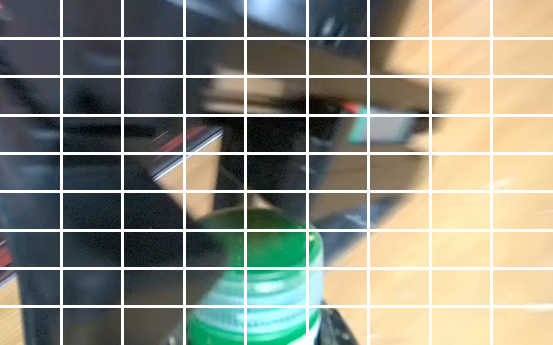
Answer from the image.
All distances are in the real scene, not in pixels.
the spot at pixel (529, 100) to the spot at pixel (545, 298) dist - 8.7 inches.
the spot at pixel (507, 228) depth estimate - 14.4 inches.
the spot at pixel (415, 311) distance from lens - 13.5 inches.
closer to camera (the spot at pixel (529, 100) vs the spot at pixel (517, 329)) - The spot at pixel (517, 329).
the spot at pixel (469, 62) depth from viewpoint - 20.3 inches.
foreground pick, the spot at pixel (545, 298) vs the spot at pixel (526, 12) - The spot at pixel (545, 298).
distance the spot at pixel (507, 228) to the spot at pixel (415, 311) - 4.3 inches.
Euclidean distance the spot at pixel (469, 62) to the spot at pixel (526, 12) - 5.0 inches.
